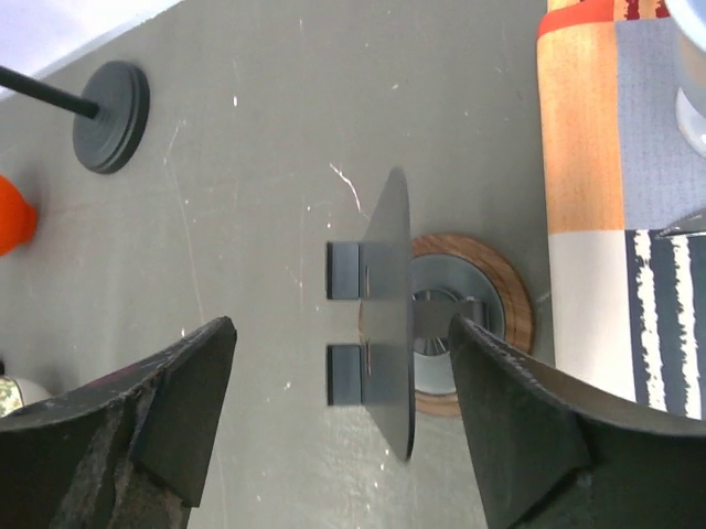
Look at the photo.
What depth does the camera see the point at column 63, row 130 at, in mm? Along the camera's viewing axis, the point at column 63, row 130 is 493 mm out.
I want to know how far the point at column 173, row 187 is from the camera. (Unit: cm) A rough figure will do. In camera coordinates, the point at column 173, row 187 has a depth of 37 cm.
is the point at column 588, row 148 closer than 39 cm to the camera Yes.
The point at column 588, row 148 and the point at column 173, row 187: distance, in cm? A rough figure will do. A straight line from the point at column 588, row 148 to the point at column 173, row 187 would be 31 cm long.
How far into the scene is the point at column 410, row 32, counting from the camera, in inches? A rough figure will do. The point at column 410, row 32 sits 10 in from the camera.
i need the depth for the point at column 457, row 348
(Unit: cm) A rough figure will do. From where the picture was taken, the point at column 457, row 348 is about 14 cm away.
